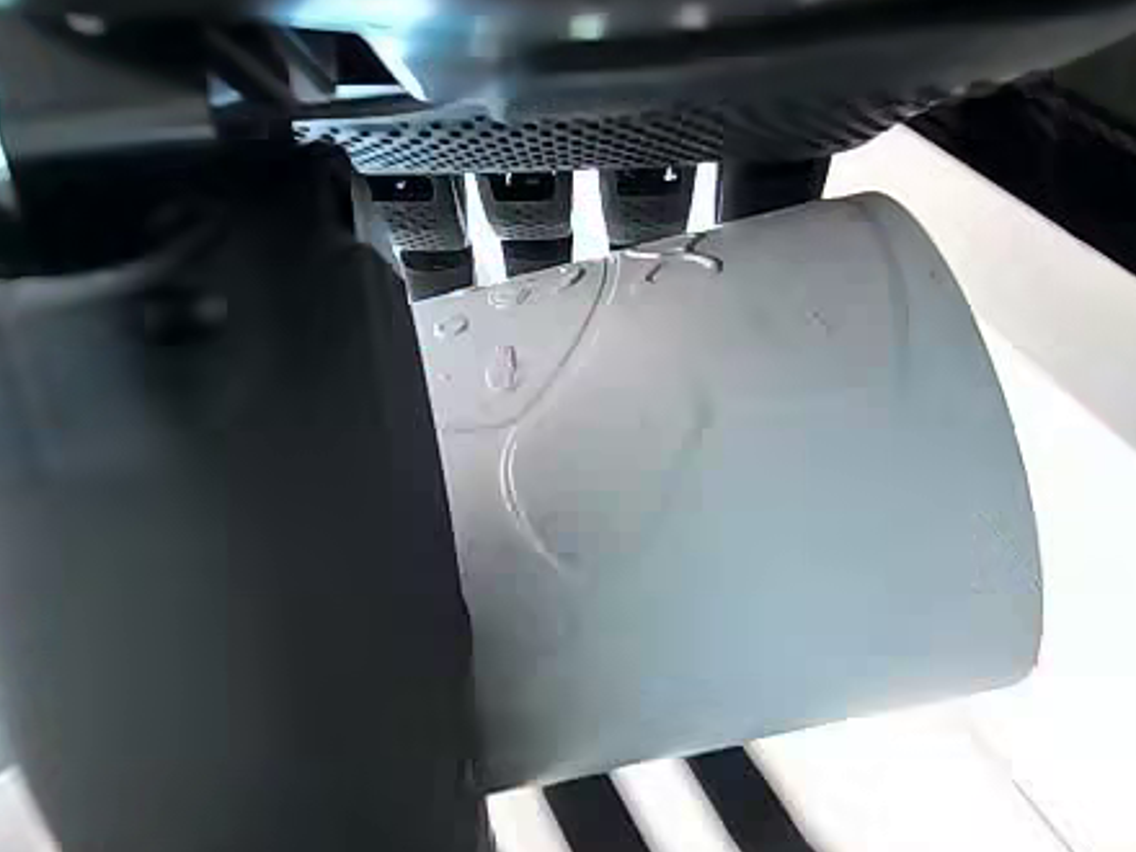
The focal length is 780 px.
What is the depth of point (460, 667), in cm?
7.2
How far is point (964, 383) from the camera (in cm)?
9.0
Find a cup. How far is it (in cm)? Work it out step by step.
Position in the image: (765, 517)
Edges: (670, 240), (780, 732)
Size in the image = sqrt((780 - 670)^2 + (732 - 240)^2) = 504 px
Real size: about 5.9 cm
Depth = focal length * real size / size in the image = 780 * 5.9 / 504 = 9.1 cm
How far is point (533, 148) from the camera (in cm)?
8.4
